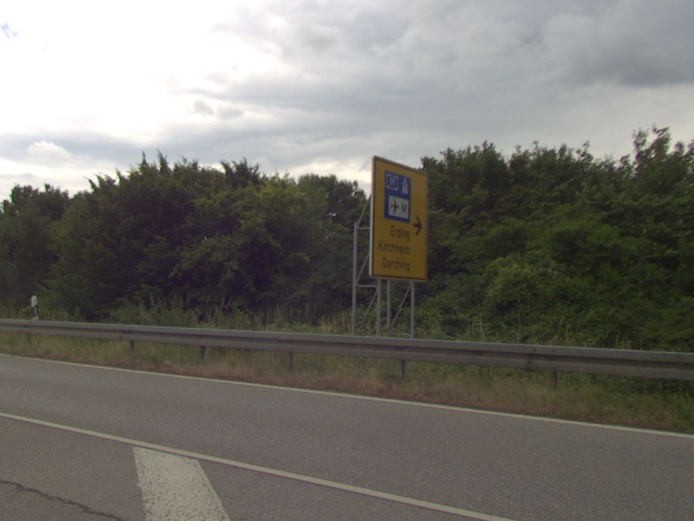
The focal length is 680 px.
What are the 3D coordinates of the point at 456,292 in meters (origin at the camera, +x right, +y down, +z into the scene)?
(2.85, 0.85, 19.42)

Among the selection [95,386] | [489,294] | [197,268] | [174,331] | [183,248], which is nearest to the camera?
[95,386]

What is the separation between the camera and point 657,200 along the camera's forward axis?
19580mm

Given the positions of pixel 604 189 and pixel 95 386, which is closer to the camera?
pixel 95 386

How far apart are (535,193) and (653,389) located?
47.7 feet

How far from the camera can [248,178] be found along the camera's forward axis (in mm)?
29269

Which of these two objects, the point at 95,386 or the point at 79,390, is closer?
the point at 79,390

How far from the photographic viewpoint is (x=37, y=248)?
110ft

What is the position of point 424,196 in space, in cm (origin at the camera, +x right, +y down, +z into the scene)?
(136, -113, 1309)

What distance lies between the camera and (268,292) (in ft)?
76.6

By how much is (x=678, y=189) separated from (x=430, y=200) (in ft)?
35.6

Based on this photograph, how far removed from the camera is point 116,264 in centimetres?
2288

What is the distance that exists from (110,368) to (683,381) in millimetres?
9013

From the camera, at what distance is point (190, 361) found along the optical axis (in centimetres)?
1215

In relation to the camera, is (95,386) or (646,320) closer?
(95,386)

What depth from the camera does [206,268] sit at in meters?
22.3

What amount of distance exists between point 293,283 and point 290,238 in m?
1.89

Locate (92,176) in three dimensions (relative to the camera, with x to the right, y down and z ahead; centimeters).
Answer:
(-1019, -334, 2635)

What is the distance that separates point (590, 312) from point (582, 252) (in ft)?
6.94

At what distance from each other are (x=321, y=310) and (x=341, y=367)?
419 inches

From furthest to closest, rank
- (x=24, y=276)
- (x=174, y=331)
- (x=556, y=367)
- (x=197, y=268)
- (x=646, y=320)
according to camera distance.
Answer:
(x=24, y=276)
(x=197, y=268)
(x=646, y=320)
(x=174, y=331)
(x=556, y=367)

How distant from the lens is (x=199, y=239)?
77.5ft

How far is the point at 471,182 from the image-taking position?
2427 cm
